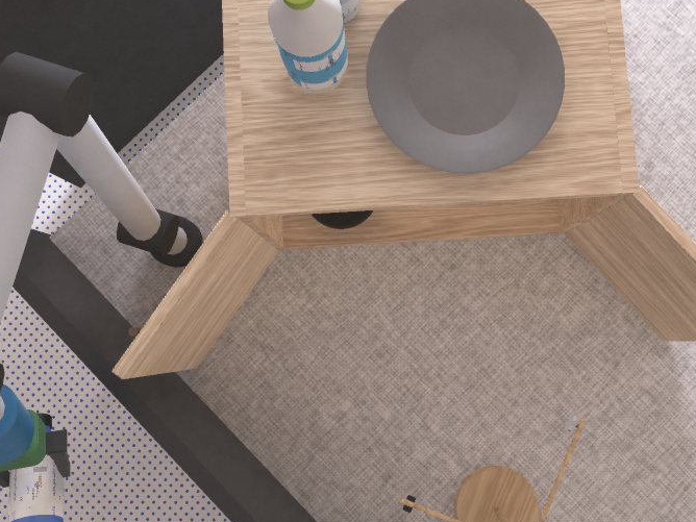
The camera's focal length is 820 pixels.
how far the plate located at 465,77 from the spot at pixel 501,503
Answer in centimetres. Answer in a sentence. It comes to 58.9 cm.
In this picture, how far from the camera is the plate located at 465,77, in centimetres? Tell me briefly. Depth: 85.0 cm.
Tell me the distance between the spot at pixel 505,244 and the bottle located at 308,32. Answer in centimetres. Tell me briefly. Roughly 54.6 cm in a straight line.
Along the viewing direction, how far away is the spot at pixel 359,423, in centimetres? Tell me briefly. Depth: 114.8 cm.
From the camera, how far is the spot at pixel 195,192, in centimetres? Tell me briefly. About 119.1 cm.
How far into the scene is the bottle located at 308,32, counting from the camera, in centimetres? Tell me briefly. Roughly 71.3 cm.
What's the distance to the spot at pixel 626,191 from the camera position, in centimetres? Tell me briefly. Looks like 83.4 cm.
